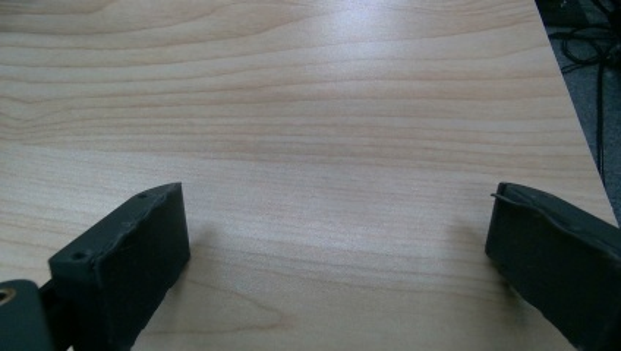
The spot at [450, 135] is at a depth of 12 cm.
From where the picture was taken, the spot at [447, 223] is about 10 cm away.
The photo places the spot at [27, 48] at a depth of 14 cm.
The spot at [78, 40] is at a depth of 14 cm.
